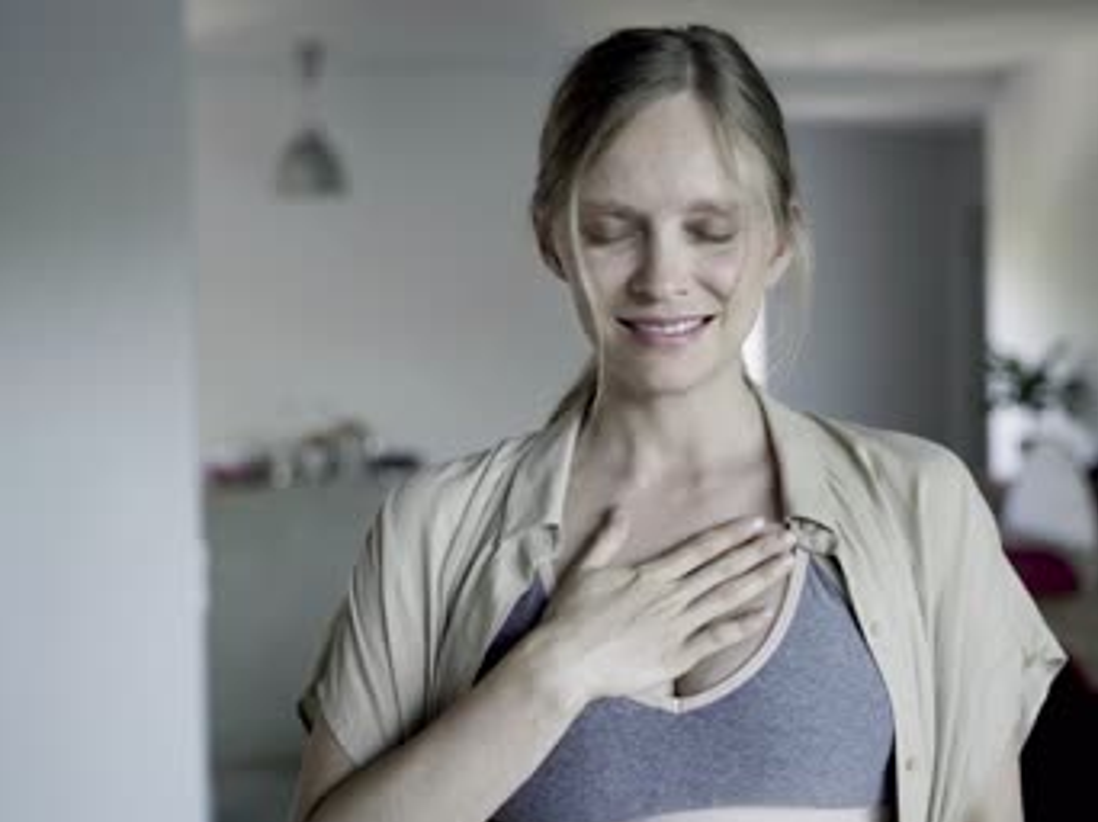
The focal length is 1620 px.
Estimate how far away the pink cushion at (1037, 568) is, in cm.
430.1
